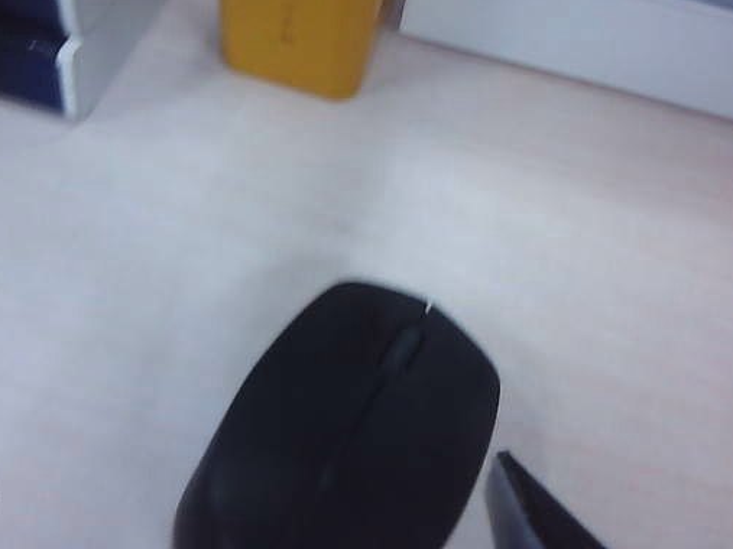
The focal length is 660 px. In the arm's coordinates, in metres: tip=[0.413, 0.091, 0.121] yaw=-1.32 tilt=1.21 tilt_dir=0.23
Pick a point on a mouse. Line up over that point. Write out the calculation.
Mouse: pixel (350, 435)
Spot straight below the gripper: (243, 539)
Error right in the image ≈ 0.023 m
Error up in the image ≈ 0.023 m
Image right, in the arm's axes = (cos(yaw), sin(yaw)) = (cos(-1.32), sin(-1.32)) = (0.248, -0.969)
Image up, in the arm's axes = (-sin(yaw), cos(yaw)) = (0.969, 0.248)
Move = error right × image right + error up × image up = 0.023 × (0.248, -0.969) + 0.023 × (0.969, 0.248) = (0.028, -0.017) m
Target = tip + move = (0.413, 0.091) + (0.028, -0.017) = (0.441, 0.074) m
Length of the move = √(0.028² + (-0.017)²) = 0.033 m
Already lined up (within 0.02 m)? 0.033 ≥ 0.02, so no
